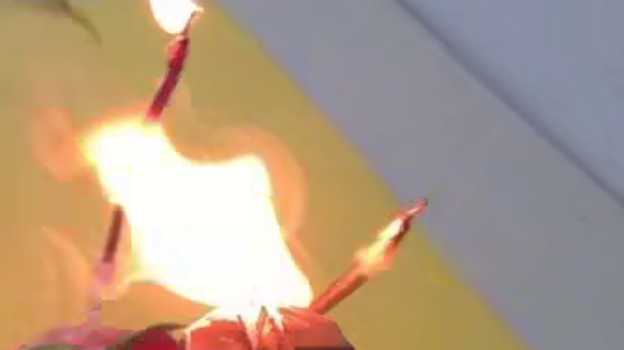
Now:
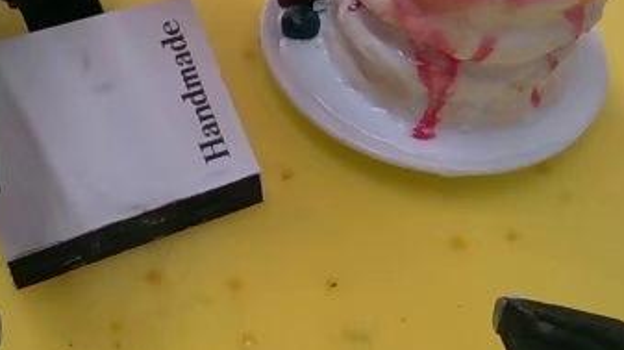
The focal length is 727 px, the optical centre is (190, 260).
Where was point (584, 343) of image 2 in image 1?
on the gripper
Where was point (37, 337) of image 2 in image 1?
out of view
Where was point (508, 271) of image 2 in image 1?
out of view
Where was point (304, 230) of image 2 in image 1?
out of view
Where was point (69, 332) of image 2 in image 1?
out of view
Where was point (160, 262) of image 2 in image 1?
out of view
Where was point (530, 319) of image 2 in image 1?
on the gripper
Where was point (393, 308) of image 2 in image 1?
out of view
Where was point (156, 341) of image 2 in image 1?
out of view
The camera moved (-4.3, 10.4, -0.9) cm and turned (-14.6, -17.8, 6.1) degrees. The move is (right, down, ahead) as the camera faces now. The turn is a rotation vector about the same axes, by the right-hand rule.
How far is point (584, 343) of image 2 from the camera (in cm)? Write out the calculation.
In image 1: it moves with the camera, so can't triangulate
Depth ≈ 8.3 cm
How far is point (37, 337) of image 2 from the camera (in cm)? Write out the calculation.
In image 1: out of view, so can't triangulate
Depth ≈ 20.8 cm
